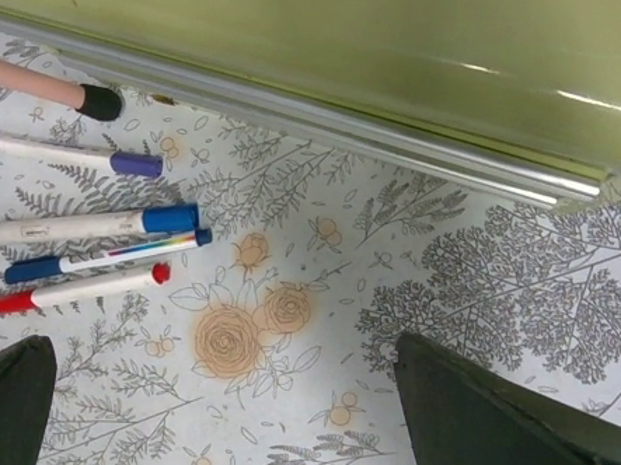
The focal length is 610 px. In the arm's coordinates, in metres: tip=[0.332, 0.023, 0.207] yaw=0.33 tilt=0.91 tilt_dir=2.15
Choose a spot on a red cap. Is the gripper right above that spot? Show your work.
Red cap: at (13, 303)
Where the gripper would land: (334, 304)
Offset right in the picture: about -0.206 m
Offset up in the picture: about -0.001 m
Picture right, in the arm's axes = (cos(yaw), sin(yaw)) = (cos(0.33), sin(0.33)) = (0.946, 0.324)
Picture up, in the arm's axes = (-sin(yaw), cos(yaw)) = (-0.324, 0.946)
Move = offset right * picture right + offset up * picture up = -0.206 * (0.946, 0.324) + (-0.001) * (-0.324, 0.946) = (-0.195, -0.068) m
Goal = tip + move = (0.332, 0.023) + (-0.195, -0.068) = (0.137, -0.045) m
Length of the move = sqrt((-0.195)^2 + (-0.068)^2) = 0.207 m
Lined up (within 0.02 m)? 0.207 >= 0.02, so no
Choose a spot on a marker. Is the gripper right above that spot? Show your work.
Marker: at (149, 275)
Where the gripper would land: (334, 304)
Offset right in the picture: about -0.107 m
Offset up in the picture: about 0.017 m
Picture right, in the arm's axes = (cos(yaw), sin(yaw)) = (cos(0.33), sin(0.33)) = (0.946, 0.324)
Picture up, in the arm's axes = (-sin(yaw), cos(yaw)) = (-0.324, 0.946)
Move = offset right * picture right + offset up * picture up = -0.107 * (0.946, 0.324) + 0.017 * (-0.324, 0.946) = (-0.107, -0.019) m
Goal = tip + move = (0.332, 0.023) + (-0.107, -0.019) = (0.225, 0.004) m
Length of the move = sqrt((-0.107)^2 + (-0.019)^2) = 0.109 m
Lined up (within 0.02 m)? 0.109 >= 0.02, so no
